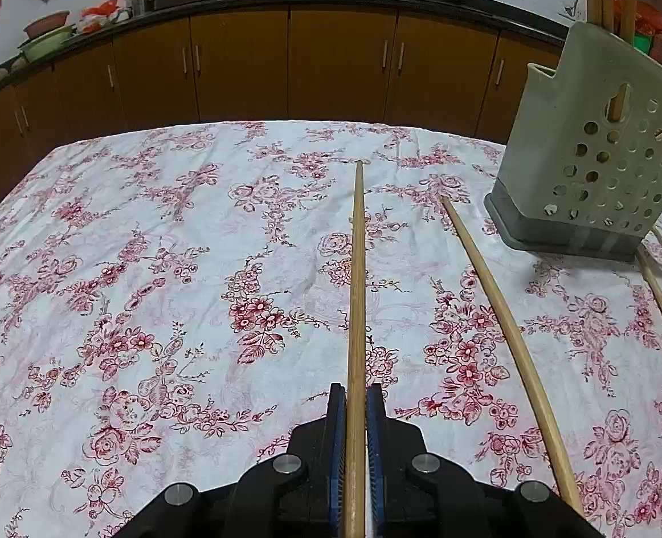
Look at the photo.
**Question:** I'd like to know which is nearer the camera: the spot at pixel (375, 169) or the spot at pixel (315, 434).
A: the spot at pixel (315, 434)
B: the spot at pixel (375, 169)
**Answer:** A: the spot at pixel (315, 434)

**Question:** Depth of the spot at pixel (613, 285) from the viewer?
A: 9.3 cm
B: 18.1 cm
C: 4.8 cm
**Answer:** B: 18.1 cm

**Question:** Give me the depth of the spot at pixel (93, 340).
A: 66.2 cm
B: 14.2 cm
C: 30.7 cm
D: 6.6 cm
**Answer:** B: 14.2 cm

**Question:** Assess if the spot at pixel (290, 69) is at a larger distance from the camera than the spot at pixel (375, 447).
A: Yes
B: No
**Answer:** A: Yes

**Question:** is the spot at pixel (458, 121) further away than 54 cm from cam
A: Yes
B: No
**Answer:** A: Yes

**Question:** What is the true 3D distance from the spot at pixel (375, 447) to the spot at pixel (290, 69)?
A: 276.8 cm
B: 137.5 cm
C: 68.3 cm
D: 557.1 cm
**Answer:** B: 137.5 cm

